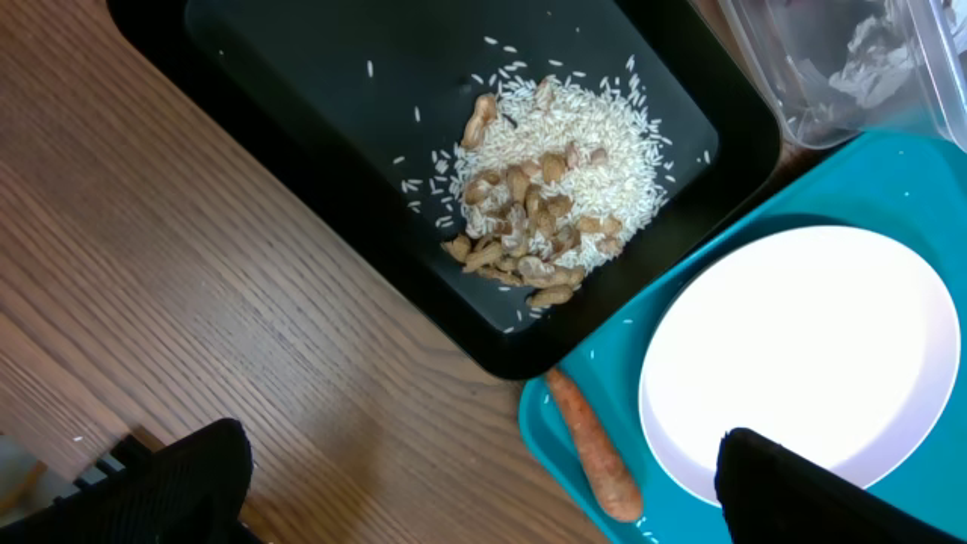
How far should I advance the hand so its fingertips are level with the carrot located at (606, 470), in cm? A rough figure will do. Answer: 14 centimeters
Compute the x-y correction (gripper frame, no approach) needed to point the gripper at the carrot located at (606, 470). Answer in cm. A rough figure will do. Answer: right by 7 centimeters / down by 16 centimeters
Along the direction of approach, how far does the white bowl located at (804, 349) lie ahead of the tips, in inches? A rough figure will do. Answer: 7 inches
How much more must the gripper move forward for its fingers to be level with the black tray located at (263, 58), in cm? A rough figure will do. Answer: 20 centimeters
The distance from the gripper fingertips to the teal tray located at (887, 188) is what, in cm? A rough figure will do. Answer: 30 centimeters
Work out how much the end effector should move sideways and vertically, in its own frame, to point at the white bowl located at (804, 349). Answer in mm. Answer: right by 196 millimeters / down by 102 millimeters
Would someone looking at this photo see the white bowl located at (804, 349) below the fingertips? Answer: no
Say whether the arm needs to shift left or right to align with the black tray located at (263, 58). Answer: left
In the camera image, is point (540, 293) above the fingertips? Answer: yes
